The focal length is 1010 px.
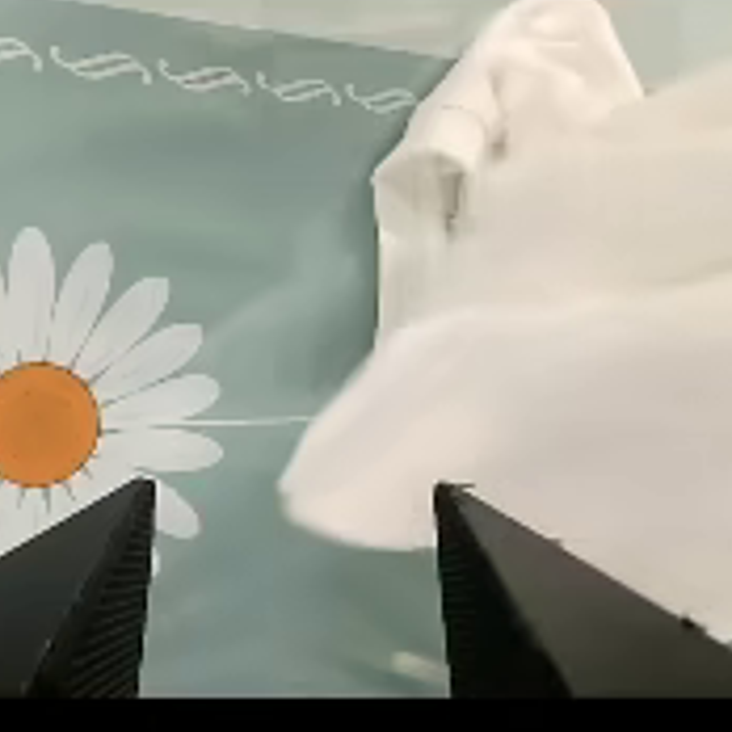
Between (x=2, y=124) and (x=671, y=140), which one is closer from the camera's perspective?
(x=2, y=124)

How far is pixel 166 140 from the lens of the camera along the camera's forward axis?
32.7 cm

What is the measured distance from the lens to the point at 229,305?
0.338 metres

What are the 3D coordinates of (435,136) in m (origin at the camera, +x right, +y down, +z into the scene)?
(0.026, -0.085, 0.378)

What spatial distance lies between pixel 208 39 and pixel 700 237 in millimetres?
225

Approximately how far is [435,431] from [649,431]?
0.101 metres

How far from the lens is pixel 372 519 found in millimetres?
362

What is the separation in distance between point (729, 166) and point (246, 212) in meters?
0.225

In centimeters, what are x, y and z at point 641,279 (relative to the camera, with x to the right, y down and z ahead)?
(11.3, -3.6, 42.3)

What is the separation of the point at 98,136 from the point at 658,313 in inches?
9.30

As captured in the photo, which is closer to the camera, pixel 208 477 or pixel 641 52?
pixel 208 477

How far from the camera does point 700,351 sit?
0.429m

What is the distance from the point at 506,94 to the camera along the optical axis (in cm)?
39.4

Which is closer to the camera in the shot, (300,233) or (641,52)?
(300,233)

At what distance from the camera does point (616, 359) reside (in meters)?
0.412

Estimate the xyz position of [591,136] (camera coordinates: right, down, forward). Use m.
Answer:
(0.091, -0.093, 0.414)

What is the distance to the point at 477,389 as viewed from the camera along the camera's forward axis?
38.5cm

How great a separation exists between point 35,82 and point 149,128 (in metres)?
0.038

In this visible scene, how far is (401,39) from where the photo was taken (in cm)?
37.1

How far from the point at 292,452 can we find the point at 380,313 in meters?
0.061

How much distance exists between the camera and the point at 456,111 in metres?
0.382
